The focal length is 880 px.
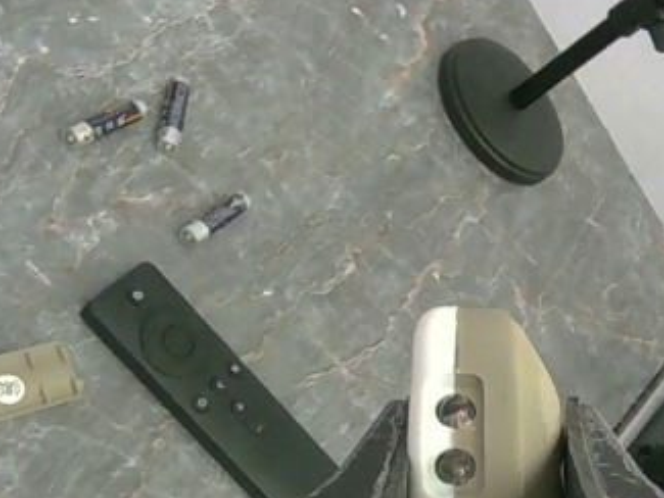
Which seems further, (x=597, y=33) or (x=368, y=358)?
(x=597, y=33)

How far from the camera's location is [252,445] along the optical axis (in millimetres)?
386

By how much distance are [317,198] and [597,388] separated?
0.780 feet

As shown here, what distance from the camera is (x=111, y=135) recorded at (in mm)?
430

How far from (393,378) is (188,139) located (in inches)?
6.23

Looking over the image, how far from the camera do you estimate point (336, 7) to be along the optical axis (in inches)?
22.84

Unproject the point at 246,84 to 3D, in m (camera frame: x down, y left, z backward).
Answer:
(-0.088, 0.043, -0.498)

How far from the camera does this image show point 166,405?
0.381m

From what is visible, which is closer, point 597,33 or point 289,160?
point 289,160

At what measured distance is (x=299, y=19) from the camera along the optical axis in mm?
551

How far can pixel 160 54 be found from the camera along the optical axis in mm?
471

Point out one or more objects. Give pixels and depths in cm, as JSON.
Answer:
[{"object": "remote control", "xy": [207, 386], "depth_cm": 38.6}]

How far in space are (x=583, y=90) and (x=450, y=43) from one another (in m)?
0.167

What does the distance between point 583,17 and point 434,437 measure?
0.750 metres

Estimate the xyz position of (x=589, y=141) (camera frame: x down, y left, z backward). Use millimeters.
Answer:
(-91, -216, -720)

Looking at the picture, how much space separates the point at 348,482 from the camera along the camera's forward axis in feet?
0.347

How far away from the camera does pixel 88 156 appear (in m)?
0.418
